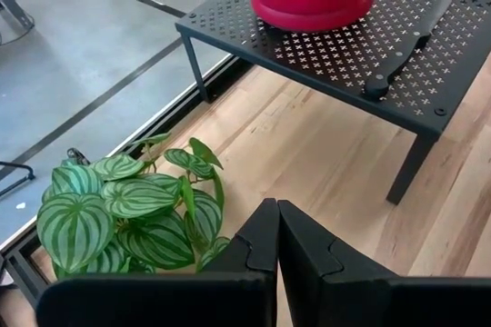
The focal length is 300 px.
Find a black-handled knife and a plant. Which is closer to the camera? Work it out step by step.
Black-handled knife: pixel (414, 42), depth ≈ 28.1 cm
Plant: pixel (116, 237), depth ≈ 23.1 cm
Depths: 23.1 < 28.1
Answer: plant
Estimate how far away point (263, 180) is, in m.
0.385
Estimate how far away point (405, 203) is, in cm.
34.7
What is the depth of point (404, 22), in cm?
31.4
